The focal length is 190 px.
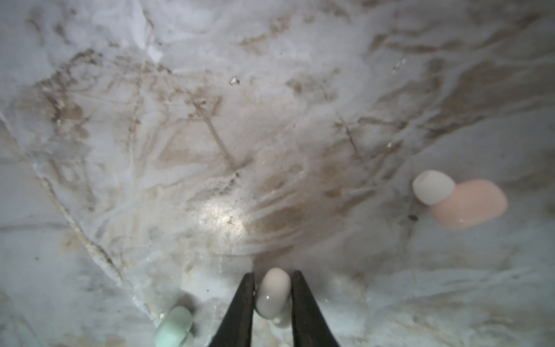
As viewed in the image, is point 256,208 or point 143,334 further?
point 143,334

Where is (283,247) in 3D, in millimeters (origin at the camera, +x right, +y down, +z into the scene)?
(5, 34, 94)

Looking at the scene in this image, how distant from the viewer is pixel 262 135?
85 mm

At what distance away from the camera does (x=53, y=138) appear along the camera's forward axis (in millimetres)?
99

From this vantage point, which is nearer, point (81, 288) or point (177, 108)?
point (177, 108)

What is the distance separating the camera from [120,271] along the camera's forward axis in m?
0.110

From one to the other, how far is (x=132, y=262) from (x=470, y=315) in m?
0.170

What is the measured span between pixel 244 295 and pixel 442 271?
0.286 feet

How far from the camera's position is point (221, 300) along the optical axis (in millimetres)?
105

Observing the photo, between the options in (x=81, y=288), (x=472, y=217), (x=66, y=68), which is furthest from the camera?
(x=81, y=288)

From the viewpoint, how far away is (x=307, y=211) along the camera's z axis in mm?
89

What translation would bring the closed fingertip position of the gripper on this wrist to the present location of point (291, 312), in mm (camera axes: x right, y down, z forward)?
(10, 18, 6)

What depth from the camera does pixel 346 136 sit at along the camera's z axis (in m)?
0.080

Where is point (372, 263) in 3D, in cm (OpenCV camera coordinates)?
(4.6, 4.0, 9.0)

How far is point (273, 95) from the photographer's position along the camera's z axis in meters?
0.081

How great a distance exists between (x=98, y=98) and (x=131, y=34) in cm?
3.2

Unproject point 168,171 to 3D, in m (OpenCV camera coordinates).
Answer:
(-0.051, 0.000, 0.094)

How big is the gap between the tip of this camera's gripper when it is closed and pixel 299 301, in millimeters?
24

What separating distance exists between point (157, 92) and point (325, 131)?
0.076 meters

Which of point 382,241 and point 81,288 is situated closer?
point 382,241

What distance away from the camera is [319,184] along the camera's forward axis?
0.281ft

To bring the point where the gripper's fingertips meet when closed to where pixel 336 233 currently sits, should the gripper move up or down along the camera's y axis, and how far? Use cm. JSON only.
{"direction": "up", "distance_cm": 2.4}

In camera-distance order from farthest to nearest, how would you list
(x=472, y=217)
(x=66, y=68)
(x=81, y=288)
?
(x=81, y=288), (x=66, y=68), (x=472, y=217)

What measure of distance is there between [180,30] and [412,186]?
11.4cm

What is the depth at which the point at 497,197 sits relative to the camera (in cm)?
6.7

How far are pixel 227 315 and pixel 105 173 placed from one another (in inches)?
3.52

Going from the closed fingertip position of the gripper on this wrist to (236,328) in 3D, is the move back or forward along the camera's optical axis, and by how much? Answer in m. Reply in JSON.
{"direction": "back", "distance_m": 0.032}
